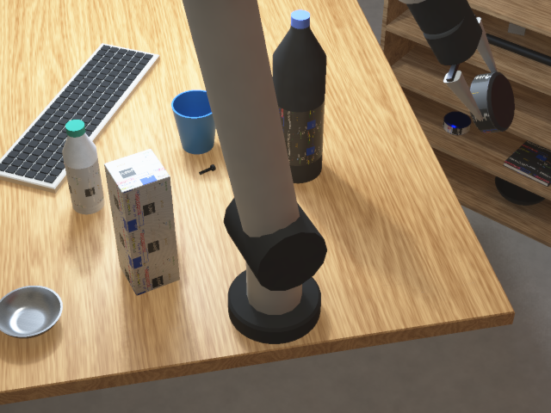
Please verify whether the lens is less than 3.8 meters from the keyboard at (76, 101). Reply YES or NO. YES.
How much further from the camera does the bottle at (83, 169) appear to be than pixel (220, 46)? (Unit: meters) 0.49 meters.
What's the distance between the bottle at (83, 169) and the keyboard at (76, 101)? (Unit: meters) 0.31 meters.
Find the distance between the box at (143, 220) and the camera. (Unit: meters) 1.40 meters.
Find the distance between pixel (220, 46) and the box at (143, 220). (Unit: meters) 0.40 meters.
